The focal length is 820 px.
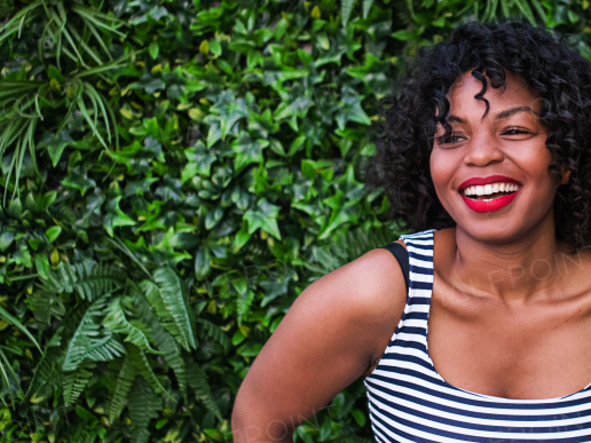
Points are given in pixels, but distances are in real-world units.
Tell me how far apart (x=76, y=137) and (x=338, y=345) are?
1.30 meters

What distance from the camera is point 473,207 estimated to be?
6.14ft

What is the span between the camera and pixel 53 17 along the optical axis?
2801mm

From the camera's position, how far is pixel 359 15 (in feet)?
8.61

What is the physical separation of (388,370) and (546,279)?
457 millimetres

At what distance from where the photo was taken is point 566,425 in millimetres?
1850

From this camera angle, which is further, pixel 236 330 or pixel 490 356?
pixel 236 330

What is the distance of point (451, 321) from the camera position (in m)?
1.99

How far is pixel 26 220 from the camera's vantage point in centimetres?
287

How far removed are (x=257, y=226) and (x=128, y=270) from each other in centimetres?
47

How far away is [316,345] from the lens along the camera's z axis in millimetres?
2016

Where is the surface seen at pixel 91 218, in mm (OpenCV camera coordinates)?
(-653, -11, 2822)

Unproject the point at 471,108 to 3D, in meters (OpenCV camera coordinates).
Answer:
(0.42, -0.27, 1.92)

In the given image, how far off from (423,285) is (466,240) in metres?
0.16

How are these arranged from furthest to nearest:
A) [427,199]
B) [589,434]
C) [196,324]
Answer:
[196,324], [427,199], [589,434]

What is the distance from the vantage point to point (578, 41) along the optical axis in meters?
2.45

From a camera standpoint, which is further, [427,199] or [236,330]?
[236,330]

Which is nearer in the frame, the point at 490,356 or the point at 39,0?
the point at 490,356

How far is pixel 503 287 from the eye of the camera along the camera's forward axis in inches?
78.8

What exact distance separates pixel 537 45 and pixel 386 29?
68 centimetres

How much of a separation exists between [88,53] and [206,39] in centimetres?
39

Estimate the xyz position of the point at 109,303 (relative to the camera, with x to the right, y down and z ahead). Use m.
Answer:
(-0.58, 0.27, 2.77)

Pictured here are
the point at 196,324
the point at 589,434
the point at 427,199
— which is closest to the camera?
the point at 589,434
